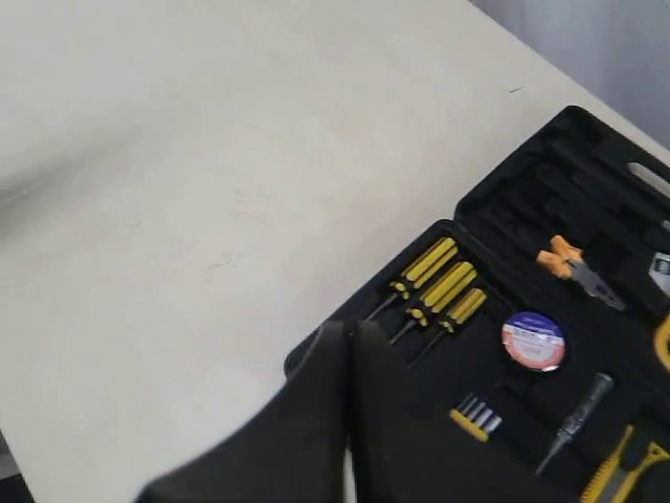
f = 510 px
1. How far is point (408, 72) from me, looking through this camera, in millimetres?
636
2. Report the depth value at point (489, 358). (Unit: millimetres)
445
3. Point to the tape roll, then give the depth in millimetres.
(533, 340), 449 mm
